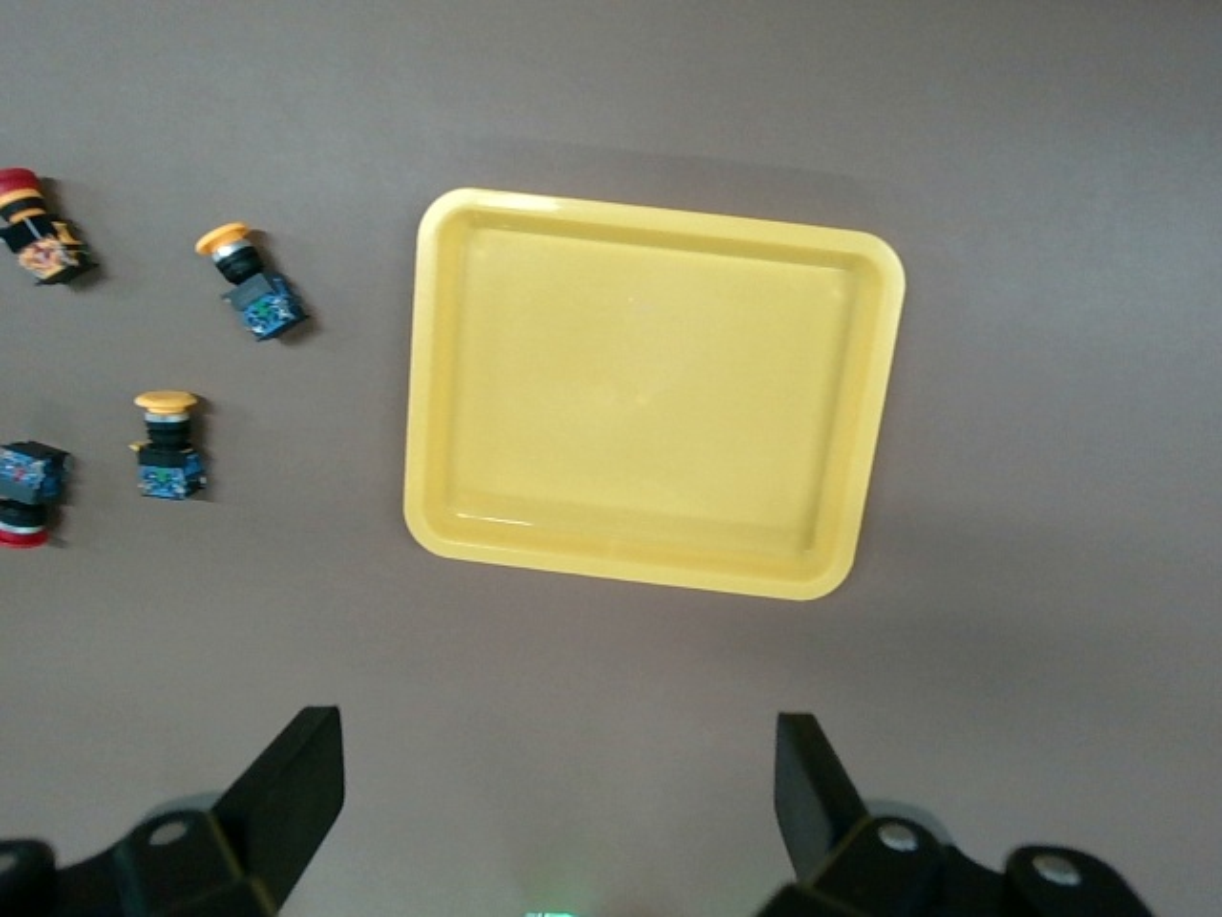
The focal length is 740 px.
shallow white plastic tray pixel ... not in view
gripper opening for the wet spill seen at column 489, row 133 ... not in this picture
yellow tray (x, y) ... column 650, row 390
